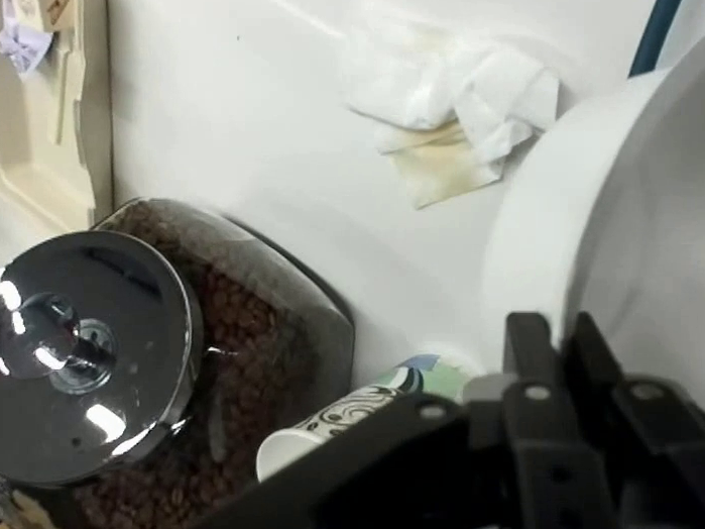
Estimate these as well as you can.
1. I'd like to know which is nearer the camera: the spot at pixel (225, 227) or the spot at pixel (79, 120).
spot at pixel (225, 227)
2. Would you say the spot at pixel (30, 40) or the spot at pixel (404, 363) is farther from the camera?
spot at pixel (30, 40)
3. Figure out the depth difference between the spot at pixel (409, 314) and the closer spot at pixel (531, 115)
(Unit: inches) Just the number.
4.4
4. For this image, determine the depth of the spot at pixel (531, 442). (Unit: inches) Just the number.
4.1
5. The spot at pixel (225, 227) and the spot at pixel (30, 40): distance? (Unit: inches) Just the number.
8.4
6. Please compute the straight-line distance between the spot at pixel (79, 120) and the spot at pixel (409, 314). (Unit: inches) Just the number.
10.4
